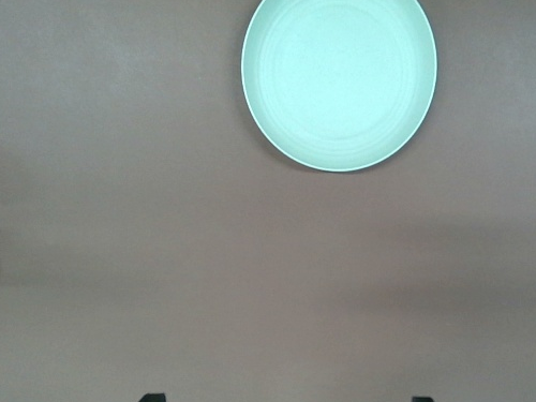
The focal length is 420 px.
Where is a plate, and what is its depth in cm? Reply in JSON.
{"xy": [340, 68], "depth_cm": 49.4}
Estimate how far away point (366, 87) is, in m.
0.502
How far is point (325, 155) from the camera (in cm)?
51.8
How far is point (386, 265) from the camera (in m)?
0.574
